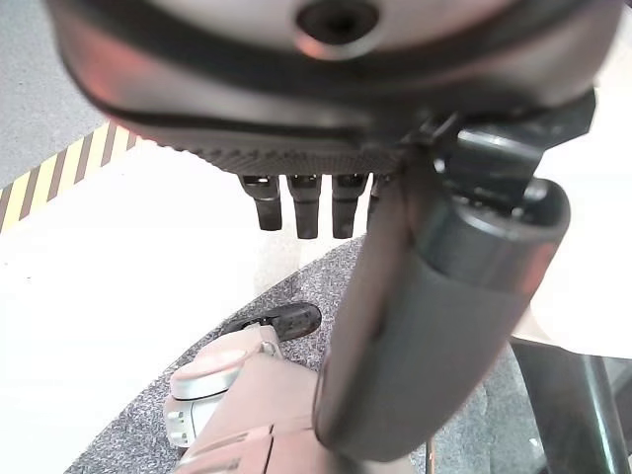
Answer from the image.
(1) Estimate the camera's range to pixel (130, 86). I need it in inches. No need to be exact. Write numbers in words.
Solution: two inches
(2) how far pixel (92, 301) from pixel (362, 404)
I need it in inches. No need to be exact. Write numbers in words.
Solution: twenty-eight inches
(3) Which is closer: pixel (92, 301), pixel (362, 404)?
Solution: pixel (362, 404)
(4) Which of pixel (276, 226) and pixel (17, 121) is at the greater distance from the camera?
Solution: pixel (17, 121)
(5) How far from the camera would you say pixel (188, 303) is? I need it in inches. No need to be exact. Write numbers in words.
Solution: twenty-five inches
(6) Distance of pixel (393, 434) from the lens? I need it in inches. No need to be exact. Write numbers in words.
Solution: three inches
